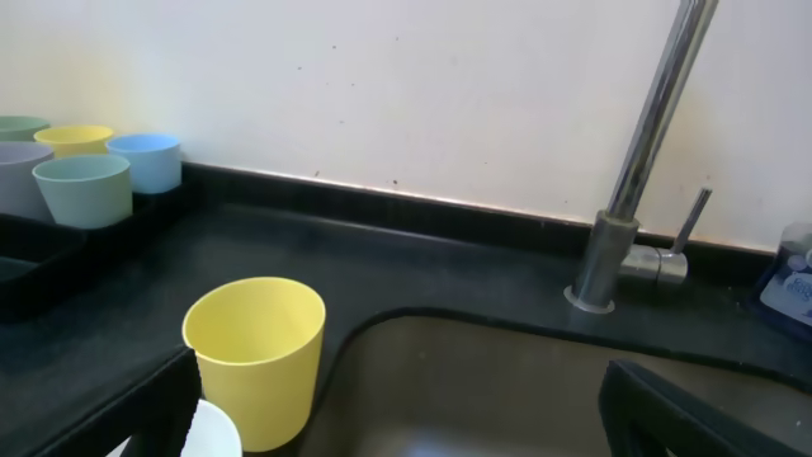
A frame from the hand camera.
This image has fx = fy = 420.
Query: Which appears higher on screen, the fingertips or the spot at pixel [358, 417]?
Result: the fingertips
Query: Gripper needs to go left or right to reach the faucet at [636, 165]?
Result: right
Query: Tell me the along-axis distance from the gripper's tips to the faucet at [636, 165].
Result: 10.7 in
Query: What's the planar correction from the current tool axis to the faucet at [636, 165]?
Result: right by 7.7 in, then down by 1.8 in
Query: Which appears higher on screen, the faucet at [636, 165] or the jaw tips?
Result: the faucet at [636, 165]
